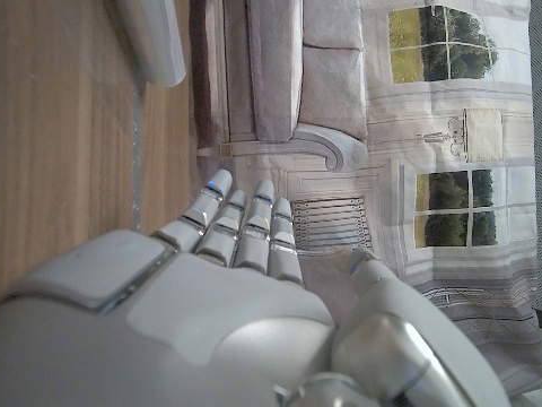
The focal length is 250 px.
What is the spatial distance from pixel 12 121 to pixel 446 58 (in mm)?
729

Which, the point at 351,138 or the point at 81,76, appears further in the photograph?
the point at 351,138

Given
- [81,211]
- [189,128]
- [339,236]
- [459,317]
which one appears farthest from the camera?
[459,317]

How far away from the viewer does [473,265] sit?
57.5 centimetres

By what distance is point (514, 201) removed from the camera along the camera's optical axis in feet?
1.95

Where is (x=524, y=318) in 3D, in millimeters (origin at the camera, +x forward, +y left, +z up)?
(583, -629, -263)

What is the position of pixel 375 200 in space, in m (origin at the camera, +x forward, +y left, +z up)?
(0.571, -0.244, 0.005)

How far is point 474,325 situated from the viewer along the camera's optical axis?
0.61 m

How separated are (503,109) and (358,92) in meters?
0.35

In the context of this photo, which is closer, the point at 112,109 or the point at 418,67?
the point at 112,109

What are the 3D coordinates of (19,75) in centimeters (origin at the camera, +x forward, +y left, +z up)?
(11.5, 10.8, 5.1)

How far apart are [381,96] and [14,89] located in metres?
0.61

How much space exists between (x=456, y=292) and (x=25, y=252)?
0.77 meters

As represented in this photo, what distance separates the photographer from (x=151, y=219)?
0.908 ft

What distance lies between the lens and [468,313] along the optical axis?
60.6 cm

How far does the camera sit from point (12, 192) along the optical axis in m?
0.11

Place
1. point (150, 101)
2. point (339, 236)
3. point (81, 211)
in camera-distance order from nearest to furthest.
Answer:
1. point (81, 211)
2. point (150, 101)
3. point (339, 236)

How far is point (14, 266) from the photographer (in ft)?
0.36

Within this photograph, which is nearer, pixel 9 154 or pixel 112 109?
pixel 9 154

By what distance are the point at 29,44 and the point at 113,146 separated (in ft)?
0.26

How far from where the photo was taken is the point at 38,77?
0.413ft

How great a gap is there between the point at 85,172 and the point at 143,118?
119 mm

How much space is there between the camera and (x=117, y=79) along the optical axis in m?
0.21
